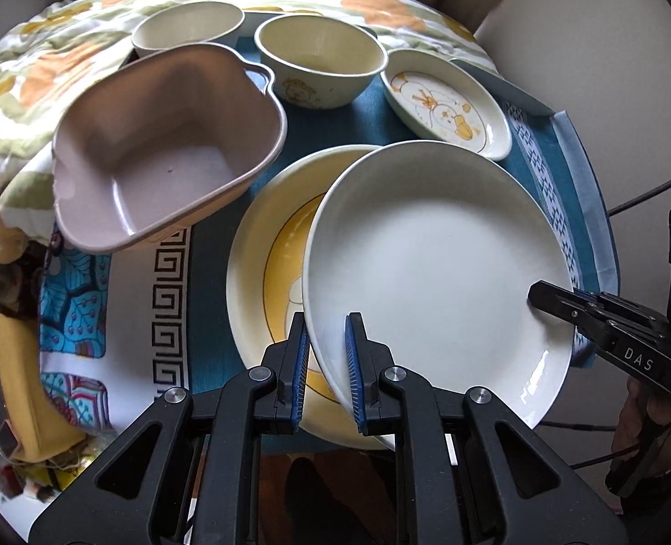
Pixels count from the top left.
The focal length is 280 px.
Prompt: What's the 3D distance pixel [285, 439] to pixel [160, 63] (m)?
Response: Straight line: 0.274 m.

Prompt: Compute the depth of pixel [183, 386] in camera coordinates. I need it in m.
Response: 0.140 m, roughly.

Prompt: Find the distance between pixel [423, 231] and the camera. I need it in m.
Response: I'd say 0.152 m.

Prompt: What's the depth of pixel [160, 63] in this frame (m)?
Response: The camera is 0.128 m from pixel [160, 63].

